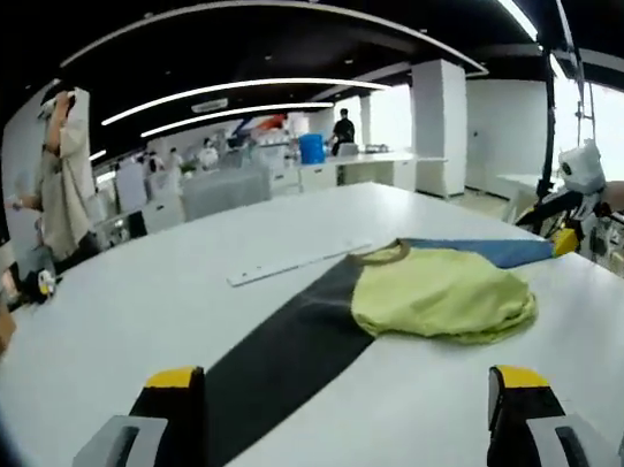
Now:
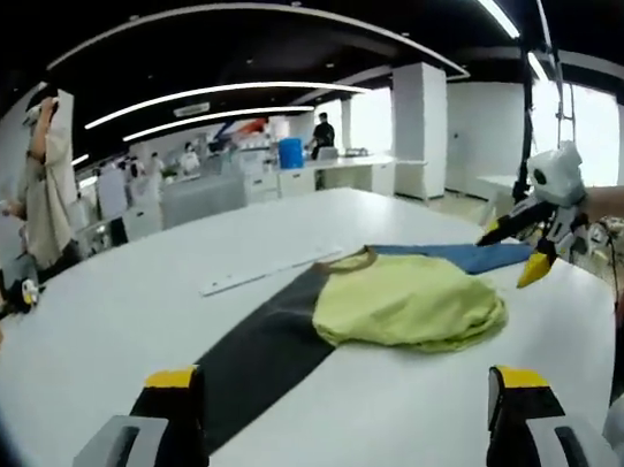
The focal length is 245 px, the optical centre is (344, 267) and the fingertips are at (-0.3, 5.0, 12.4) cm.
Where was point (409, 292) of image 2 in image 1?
[448, 284]
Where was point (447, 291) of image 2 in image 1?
[483, 284]
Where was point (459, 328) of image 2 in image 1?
[496, 320]
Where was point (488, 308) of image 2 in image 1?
[522, 302]
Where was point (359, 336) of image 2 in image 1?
[399, 327]
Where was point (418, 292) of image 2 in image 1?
[456, 284]
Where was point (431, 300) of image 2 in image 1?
[469, 292]
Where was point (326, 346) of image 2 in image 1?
[366, 337]
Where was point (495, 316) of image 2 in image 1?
[528, 310]
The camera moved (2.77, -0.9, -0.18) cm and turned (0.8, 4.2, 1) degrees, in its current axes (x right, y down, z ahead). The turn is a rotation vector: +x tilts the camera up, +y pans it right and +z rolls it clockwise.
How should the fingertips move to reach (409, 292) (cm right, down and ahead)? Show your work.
Match in image 1: (448, 284)
Lens distortion: too large to triangulate
Depth by eye ~ 30.7 cm
Right of the camera ~ 8.4 cm
Down from the camera ~ 3.3 cm
Offset = (right, down, depth) - fingertips = (8.4, 3.3, 30.7) - (-0.3, 5.0, 12.4) = (8.7, -1.7, 18.3) cm
Between the fingers? no
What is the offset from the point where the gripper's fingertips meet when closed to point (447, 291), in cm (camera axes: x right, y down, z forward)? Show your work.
Match in image 1: (483, 284)
Lens distortion: too large to triangulate
Depth by eye ~ 28.9 cm
Right of the camera ~ 12.9 cm
Down from the camera ~ 3.0 cm
Offset = (right, down, depth) - fingertips = (12.9, 3.0, 28.9) - (-0.3, 5.0, 12.4) = (13.2, -2.0, 16.5) cm
Between the fingers? no
